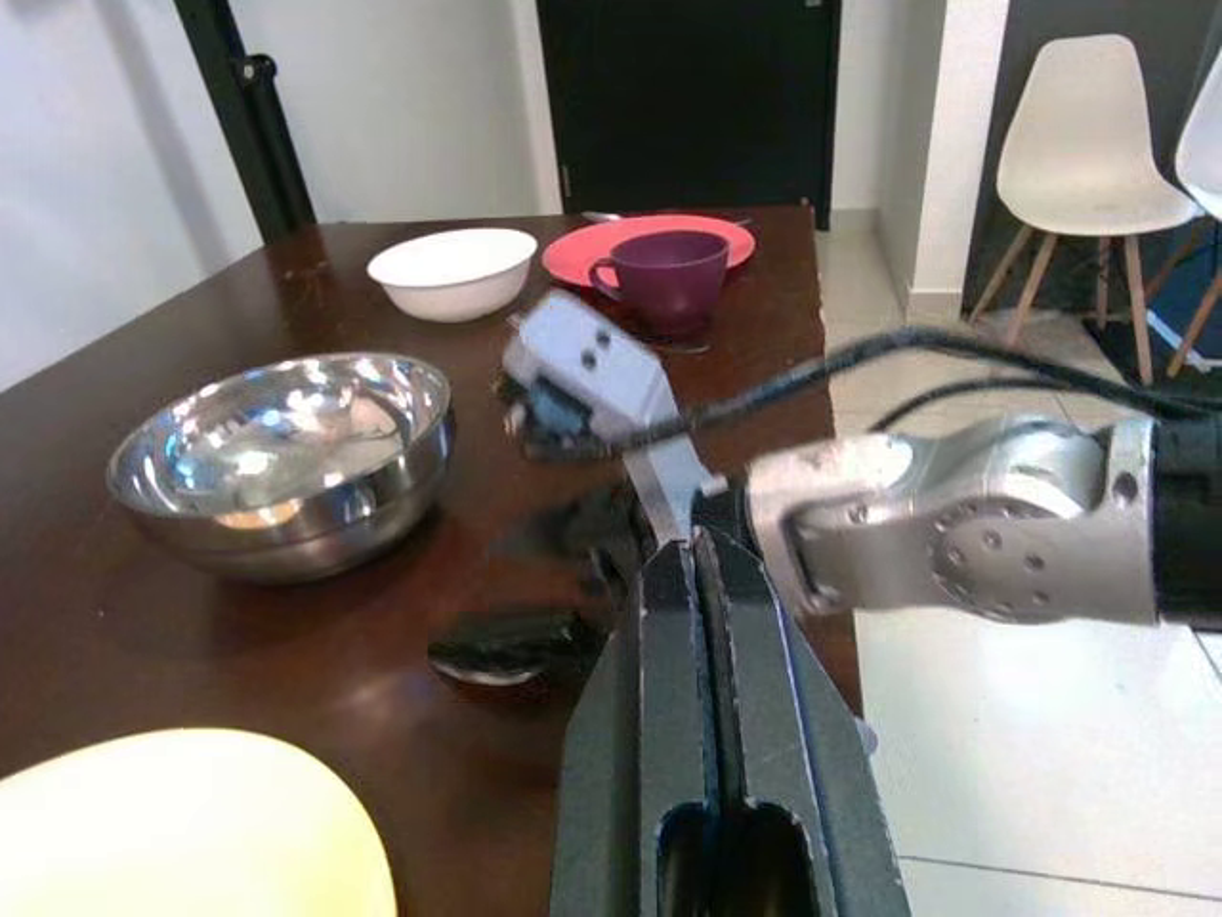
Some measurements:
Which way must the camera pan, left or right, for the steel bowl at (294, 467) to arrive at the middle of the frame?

left

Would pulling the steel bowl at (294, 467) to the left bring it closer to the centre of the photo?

no

